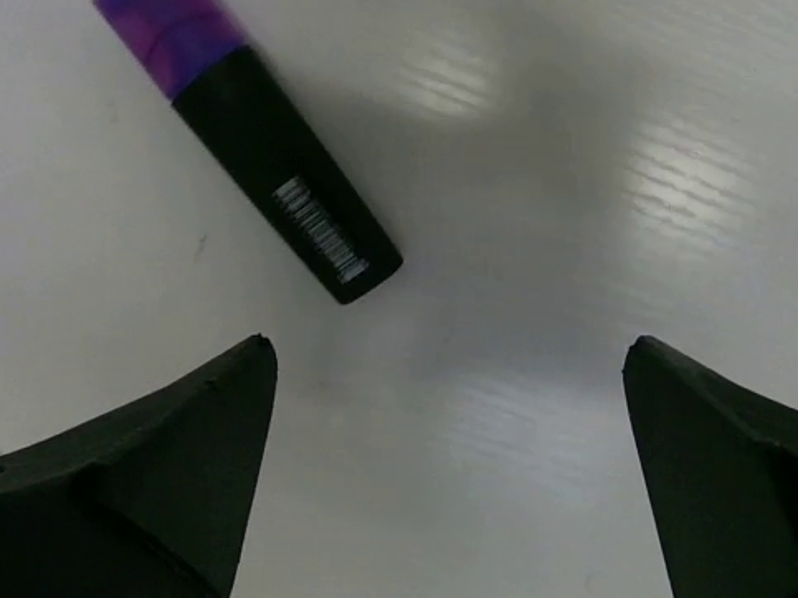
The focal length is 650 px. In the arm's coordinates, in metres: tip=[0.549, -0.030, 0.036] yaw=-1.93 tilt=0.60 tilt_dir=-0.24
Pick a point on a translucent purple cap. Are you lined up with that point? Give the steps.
Translucent purple cap: pixel (157, 5)
Going straight down, the gripper lands at: (463, 290)
Error right in the image ≈ -0.078 m
Error up in the image ≈ 0.079 m
Image right, in the arm's axes = (cos(yaw), sin(yaw)) = (cos(-1.93), sin(-1.93)) = (-0.352, -0.936)
Image up, in the arm's axes = (-sin(yaw), cos(yaw)) = (0.936, -0.352)
Move = error right · image right + error up · image up = -0.078 · (-0.352, -0.936) + 0.079 · (0.936, -0.352) = (0.101, 0.045) m
Target = tip + move = (0.549, -0.030) + (0.101, 0.045) = (0.650, 0.015) m
Distance to move = √(0.101² + 0.045²) = 0.111 m
Lined up (within 0.02 m)? 0.111 ≥ 0.02, so no
